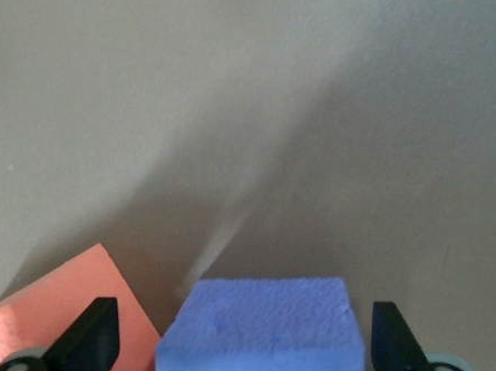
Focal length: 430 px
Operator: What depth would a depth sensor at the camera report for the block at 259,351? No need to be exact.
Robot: About 5 inches.
